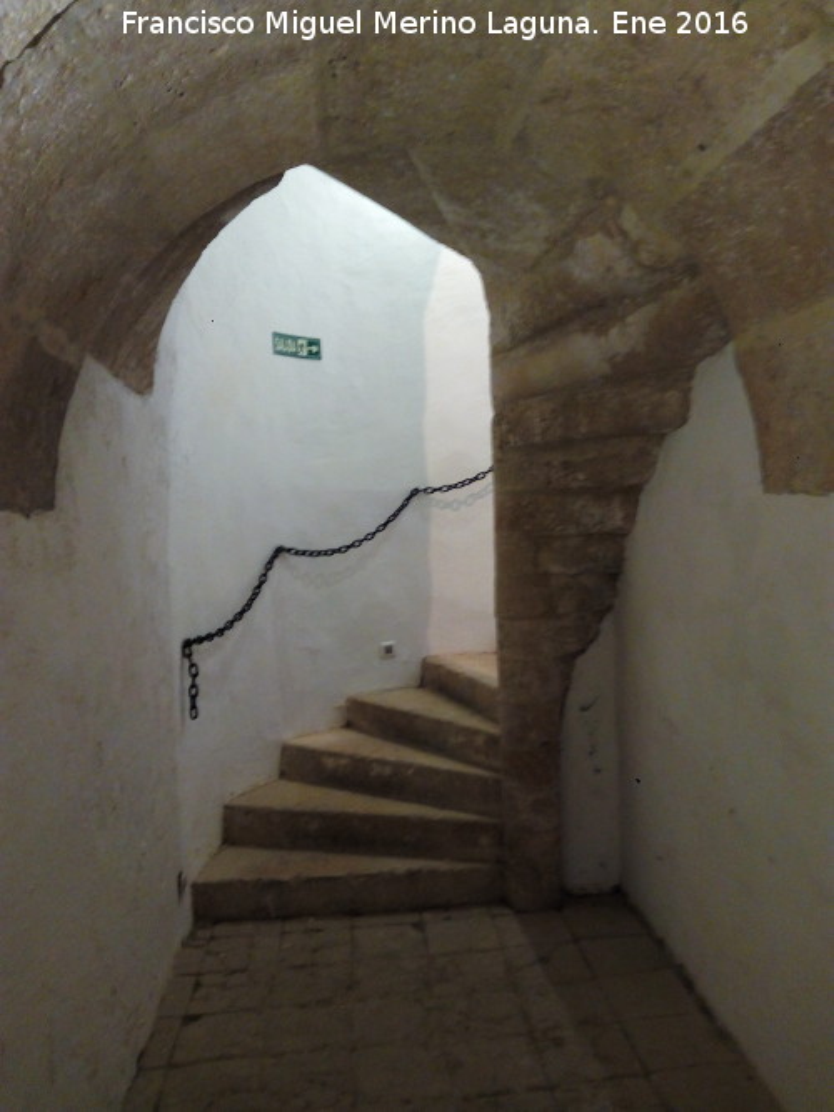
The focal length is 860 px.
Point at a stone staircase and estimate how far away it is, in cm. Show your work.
Pixel: (372, 807)
Edge pixels: (195, 917), (496, 727)
Span in the image = √((496 - 195)² + (917 - 727)²) = 356 px
True span ≈ 126.6 cm
Depth = focal length · true span / span in the image = 860 · 126.6 / 356 = 305.8 cm
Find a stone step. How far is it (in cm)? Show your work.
Pixel: (332, 884)
Edge pixels: (192, 887), (499, 881)
Span in the image = √((499 - 192)² + (887 - 881)²) = 307 px
True span ≈ 102.8 cm
Depth = focal length · true span / span in the image = 860 · 102.8 / 307 = 288.0 cm
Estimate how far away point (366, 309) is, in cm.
394.0
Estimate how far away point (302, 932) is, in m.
2.779
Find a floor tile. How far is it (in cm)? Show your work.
Pixel: (678, 1041)
Edge pixels: (629, 1036), (734, 1047)
Span in the image = √((734 - 629)² + (1047 - 1036)²) = 106 px
True span ≈ 27.7 cm
Depth = focal length · true span / span in the image = 860 · 27.7 / 106 = 224.7 cm
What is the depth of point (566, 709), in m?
2.898
